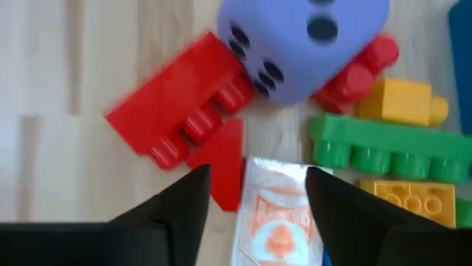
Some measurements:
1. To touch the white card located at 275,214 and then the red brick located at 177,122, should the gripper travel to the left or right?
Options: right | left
left
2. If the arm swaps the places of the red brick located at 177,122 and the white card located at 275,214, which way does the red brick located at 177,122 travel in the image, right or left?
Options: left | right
right
